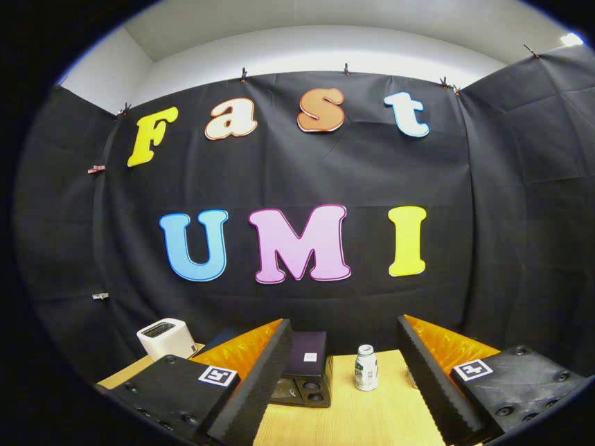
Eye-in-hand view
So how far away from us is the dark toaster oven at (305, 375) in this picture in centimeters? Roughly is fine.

~38 cm

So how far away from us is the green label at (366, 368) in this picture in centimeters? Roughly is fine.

~45 cm

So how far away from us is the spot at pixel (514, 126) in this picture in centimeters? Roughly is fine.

~53 cm

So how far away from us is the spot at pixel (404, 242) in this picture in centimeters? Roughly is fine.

~82 cm

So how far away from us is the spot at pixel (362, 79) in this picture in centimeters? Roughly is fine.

~87 cm

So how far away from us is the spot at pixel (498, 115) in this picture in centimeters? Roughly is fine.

~61 cm

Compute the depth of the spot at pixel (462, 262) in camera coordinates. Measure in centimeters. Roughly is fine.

~79 cm

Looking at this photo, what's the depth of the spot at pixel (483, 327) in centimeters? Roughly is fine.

~67 cm

